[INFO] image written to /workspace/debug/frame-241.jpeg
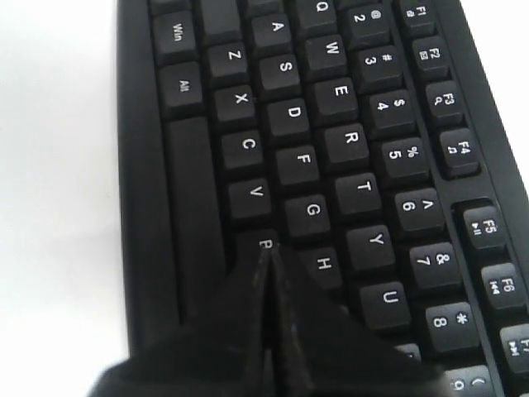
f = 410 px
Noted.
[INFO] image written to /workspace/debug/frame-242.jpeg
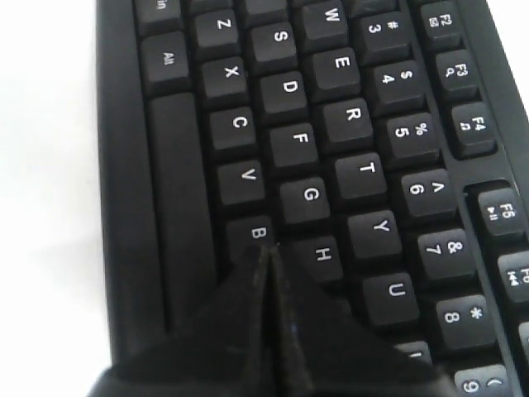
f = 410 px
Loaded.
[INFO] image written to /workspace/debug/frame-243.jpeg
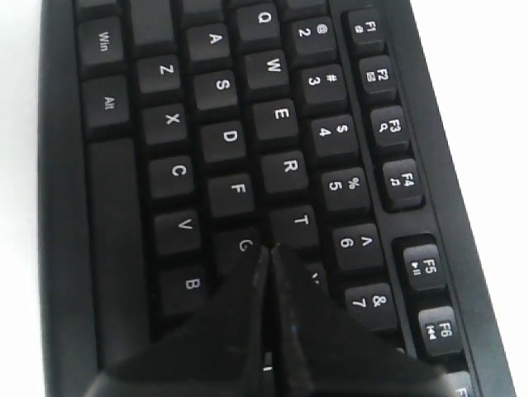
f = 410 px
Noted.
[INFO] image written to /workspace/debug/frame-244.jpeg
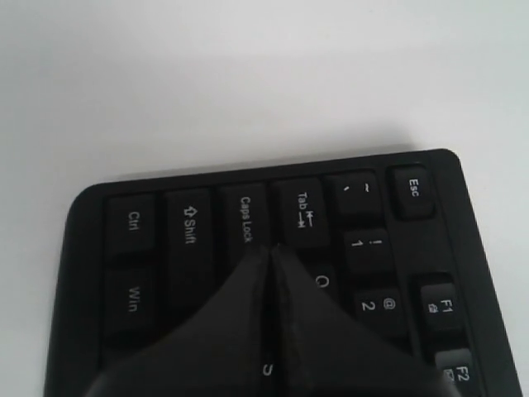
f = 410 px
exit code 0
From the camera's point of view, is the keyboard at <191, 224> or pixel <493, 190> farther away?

Pixel <493, 190>, by depth.

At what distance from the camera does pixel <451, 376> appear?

The camera is 11.8 centimeters from pixel <451, 376>.

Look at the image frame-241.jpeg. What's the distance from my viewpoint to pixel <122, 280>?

The camera is 15.7 centimeters from pixel <122, 280>.

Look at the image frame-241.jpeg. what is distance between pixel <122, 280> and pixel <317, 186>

That's roughly 8.3 centimeters.

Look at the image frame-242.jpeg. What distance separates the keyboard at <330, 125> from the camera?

Maybe 13.3 centimeters.

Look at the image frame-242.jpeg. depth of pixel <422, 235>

It's roughly 12.2 centimeters from the lens.

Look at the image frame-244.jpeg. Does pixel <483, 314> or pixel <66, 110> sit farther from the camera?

Pixel <66, 110>, it's more distant.

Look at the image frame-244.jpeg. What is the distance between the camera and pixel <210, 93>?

The depth is 17.1 centimeters.

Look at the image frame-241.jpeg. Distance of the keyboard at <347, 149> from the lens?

Maybe 14.7 centimeters.

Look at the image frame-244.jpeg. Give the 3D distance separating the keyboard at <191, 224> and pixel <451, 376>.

Around 9.0 centimeters.

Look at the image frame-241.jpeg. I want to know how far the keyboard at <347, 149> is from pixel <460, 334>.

Around 6.9 centimeters.

